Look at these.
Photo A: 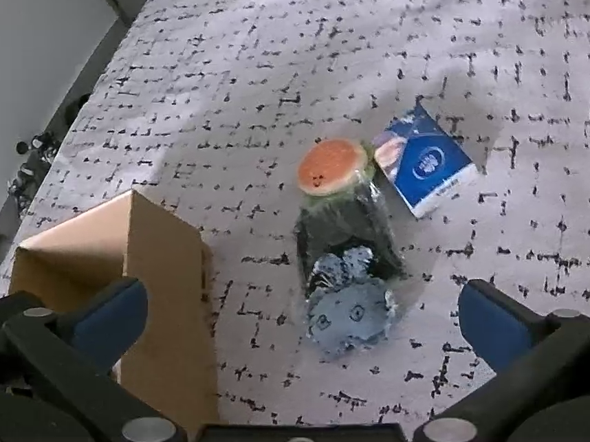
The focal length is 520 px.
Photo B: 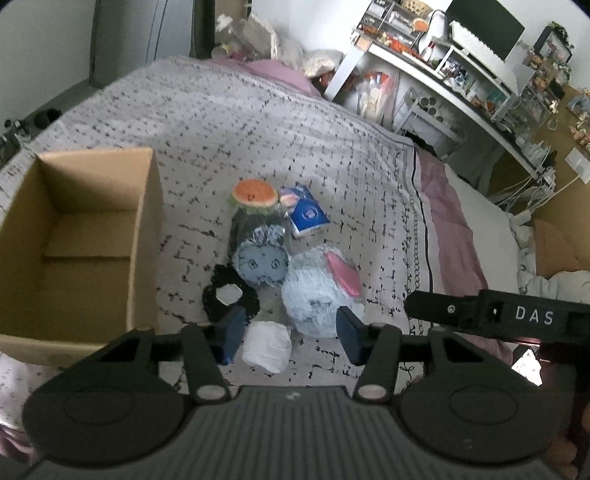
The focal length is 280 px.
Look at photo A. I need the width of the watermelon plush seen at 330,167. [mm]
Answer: 58
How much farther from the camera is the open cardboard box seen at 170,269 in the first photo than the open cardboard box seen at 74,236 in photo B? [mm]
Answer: 105
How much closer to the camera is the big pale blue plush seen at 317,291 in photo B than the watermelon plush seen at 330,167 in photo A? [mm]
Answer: 128
